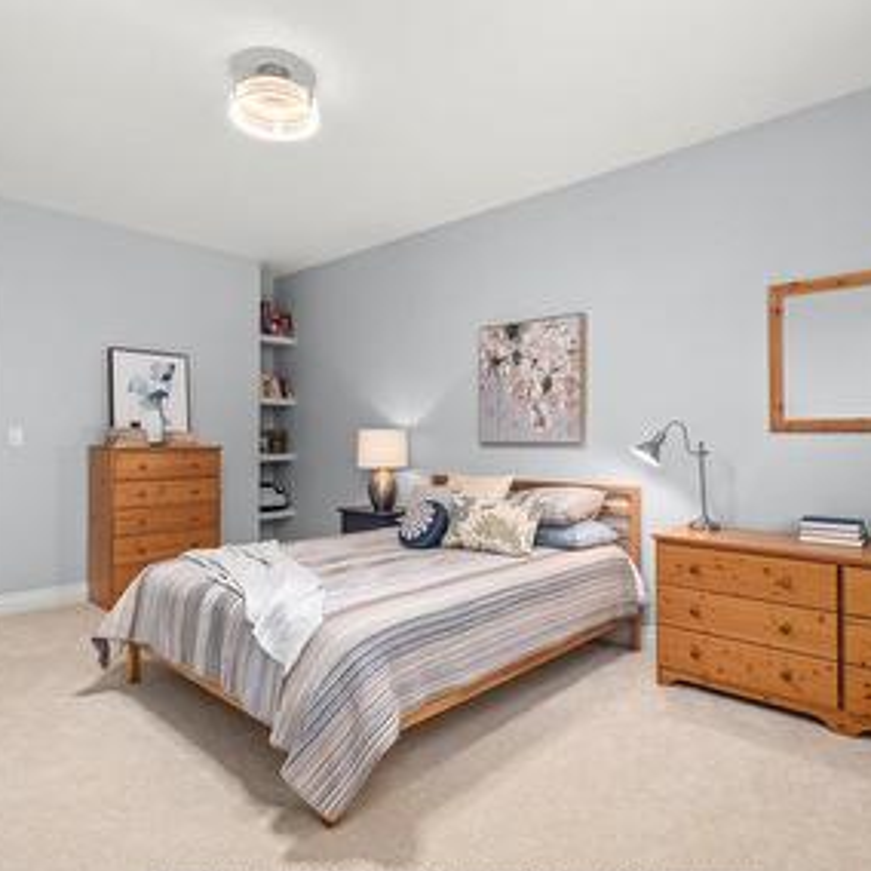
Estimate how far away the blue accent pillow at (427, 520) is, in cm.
358.0
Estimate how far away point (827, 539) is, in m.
2.73
